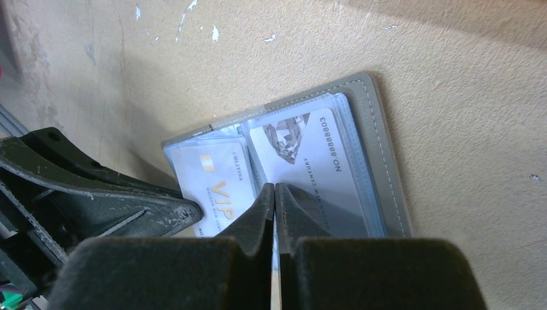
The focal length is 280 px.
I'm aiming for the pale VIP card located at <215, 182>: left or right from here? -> Left.
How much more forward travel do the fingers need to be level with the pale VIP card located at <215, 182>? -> 1.8 cm.
